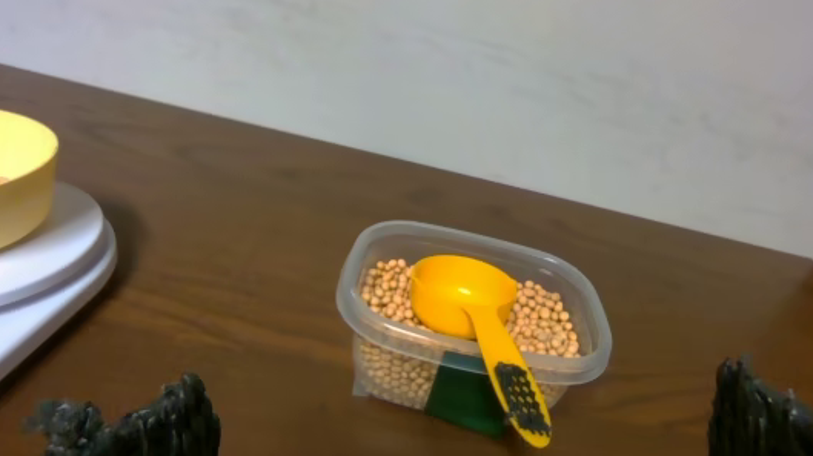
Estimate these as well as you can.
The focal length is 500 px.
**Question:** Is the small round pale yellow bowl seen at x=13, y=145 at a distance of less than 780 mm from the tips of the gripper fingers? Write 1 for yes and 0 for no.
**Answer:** 1

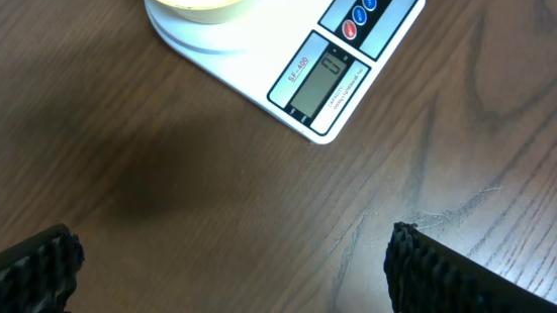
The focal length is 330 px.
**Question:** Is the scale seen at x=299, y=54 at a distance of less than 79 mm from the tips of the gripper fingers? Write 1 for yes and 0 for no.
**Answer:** 0

